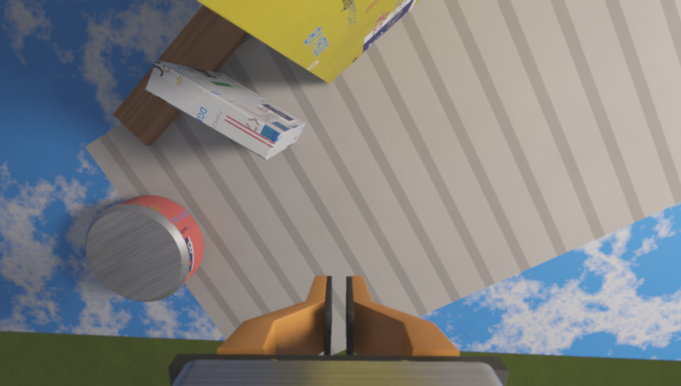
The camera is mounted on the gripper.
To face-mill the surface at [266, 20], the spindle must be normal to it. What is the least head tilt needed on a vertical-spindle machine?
approx. 90 degrees

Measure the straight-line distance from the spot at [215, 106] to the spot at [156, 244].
approx. 14 cm

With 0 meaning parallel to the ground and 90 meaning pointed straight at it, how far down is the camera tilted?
approx. 75 degrees

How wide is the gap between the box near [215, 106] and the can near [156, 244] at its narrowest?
approx. 10 cm

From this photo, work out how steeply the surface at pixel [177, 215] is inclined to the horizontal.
approx. 90 degrees

